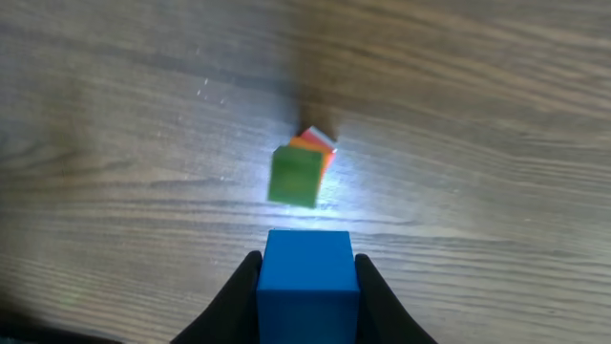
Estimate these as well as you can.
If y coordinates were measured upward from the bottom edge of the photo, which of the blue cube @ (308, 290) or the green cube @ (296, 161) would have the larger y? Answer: The green cube.
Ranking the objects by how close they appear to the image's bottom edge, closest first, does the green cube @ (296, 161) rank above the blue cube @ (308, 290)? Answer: No.
